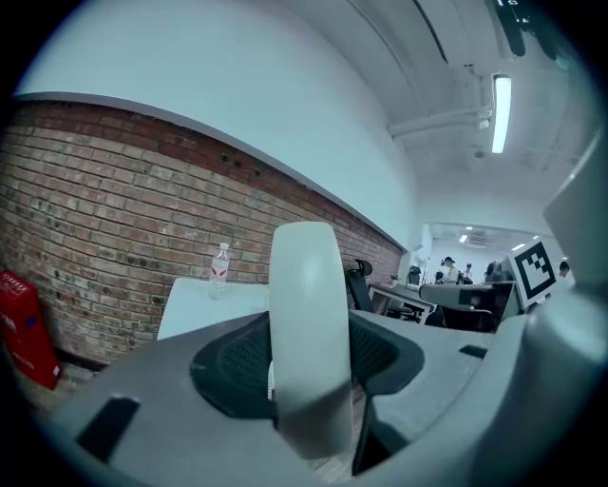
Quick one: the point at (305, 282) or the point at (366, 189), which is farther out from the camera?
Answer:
point at (366, 189)
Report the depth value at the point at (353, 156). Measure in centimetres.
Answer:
104.2
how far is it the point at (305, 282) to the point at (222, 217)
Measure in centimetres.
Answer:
73.6
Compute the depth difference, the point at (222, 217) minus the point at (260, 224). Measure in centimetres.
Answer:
-13.4
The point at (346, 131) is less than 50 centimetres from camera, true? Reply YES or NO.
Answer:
NO
